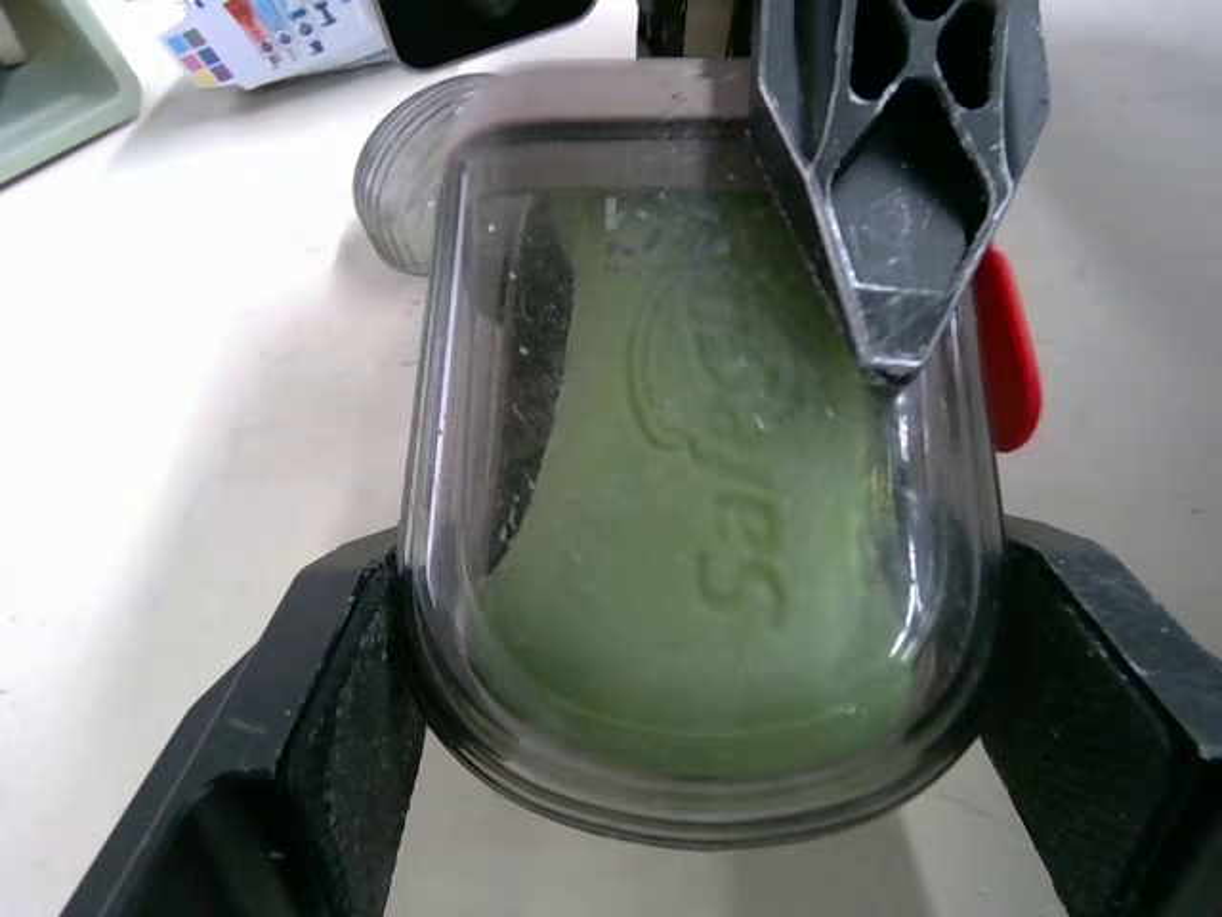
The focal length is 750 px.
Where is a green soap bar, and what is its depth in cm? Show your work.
Location: (694, 619)
Endpoints: (695, 193), (695, 776)
Span in pixels = 776 - 193 = 583 px
True span ≈ 5.9 cm
Distance from the camera = focal length × true span / span in pixels = 750 × 5.9 / 583 = 7.6 cm
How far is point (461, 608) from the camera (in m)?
0.075
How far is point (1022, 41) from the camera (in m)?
0.068
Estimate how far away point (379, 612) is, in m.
0.073
